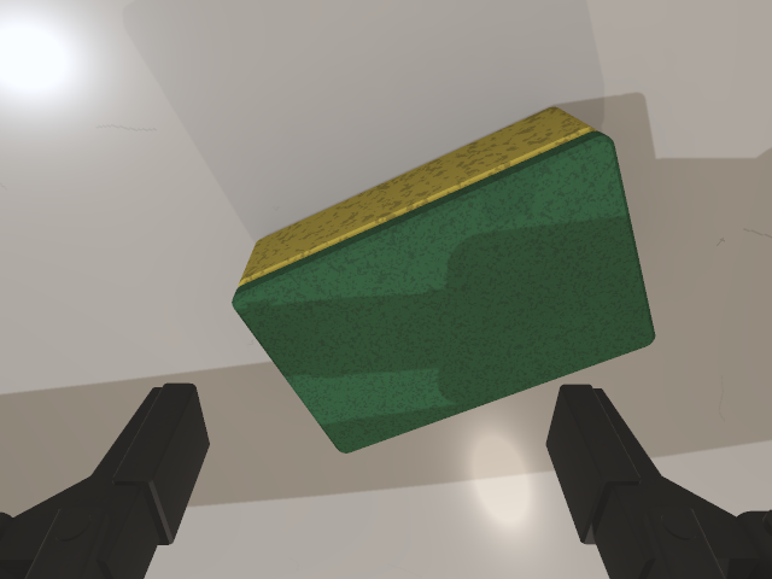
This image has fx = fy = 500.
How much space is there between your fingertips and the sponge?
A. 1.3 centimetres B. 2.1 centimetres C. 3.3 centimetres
C

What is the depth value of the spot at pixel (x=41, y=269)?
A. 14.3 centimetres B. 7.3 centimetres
A

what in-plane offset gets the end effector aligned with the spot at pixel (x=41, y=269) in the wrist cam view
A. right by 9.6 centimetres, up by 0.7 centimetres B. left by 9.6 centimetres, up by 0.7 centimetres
B

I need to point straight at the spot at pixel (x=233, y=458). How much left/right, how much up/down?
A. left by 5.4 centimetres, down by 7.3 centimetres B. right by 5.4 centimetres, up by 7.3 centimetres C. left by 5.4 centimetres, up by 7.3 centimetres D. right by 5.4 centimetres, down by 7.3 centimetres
A

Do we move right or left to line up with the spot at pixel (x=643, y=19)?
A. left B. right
B

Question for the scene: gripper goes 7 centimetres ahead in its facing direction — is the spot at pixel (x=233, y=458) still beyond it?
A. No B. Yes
A

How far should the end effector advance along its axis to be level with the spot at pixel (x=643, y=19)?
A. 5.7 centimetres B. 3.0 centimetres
A

